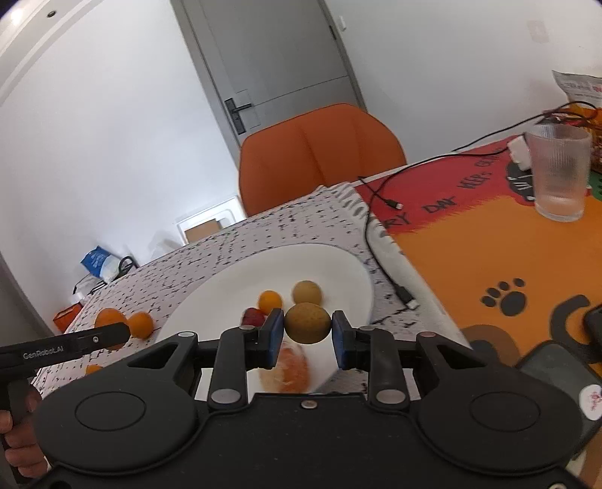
What's the depth to the plate @ (233, 290)? (Unit: meters) Reply in plain English. About 0.291 metres.
Camera distance of the dark red fruit @ (253, 317)? (Unit: meters) Reply in plain English. Roughly 0.235 metres from the viewpoint.
What's the distance from my viewpoint to point (483, 99)? (Unit: meters) Reply in plain English. Point (483, 99) sits about 0.606 metres away.
